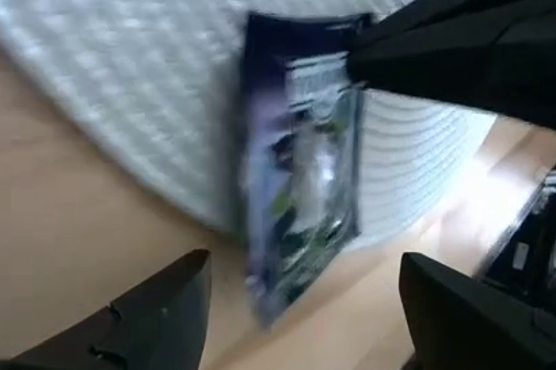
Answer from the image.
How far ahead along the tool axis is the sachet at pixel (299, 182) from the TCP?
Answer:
21 millimeters
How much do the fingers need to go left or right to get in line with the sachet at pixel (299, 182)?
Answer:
left: 3 millimeters
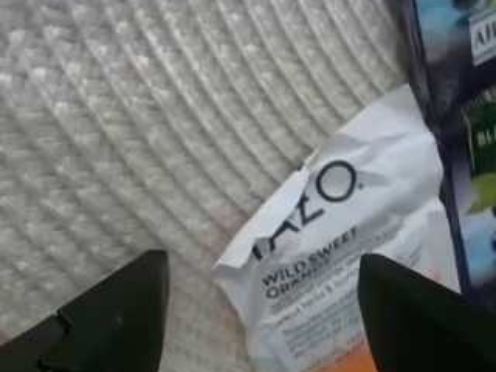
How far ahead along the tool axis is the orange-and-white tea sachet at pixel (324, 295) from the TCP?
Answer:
20 millimeters
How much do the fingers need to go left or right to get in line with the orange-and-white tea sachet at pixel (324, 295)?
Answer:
right: 16 millimeters
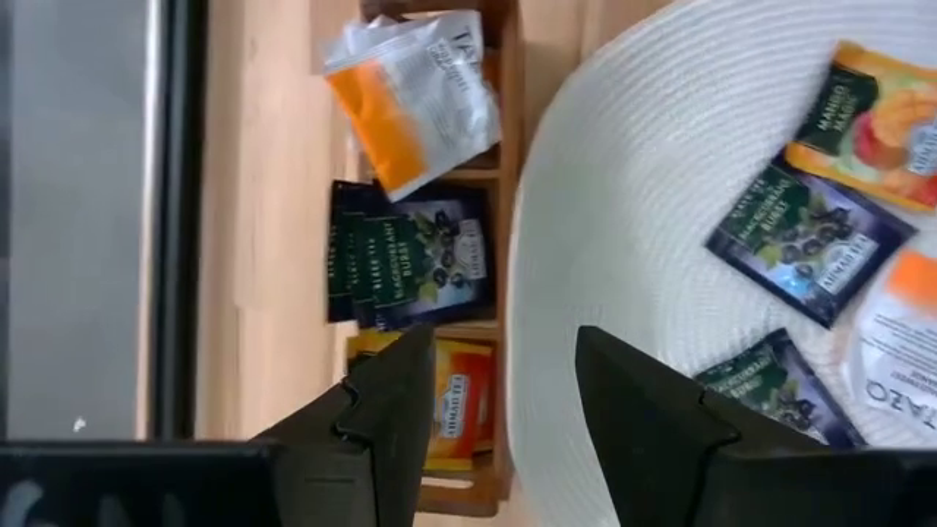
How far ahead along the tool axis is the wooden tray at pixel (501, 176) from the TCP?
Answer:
131 millimeters
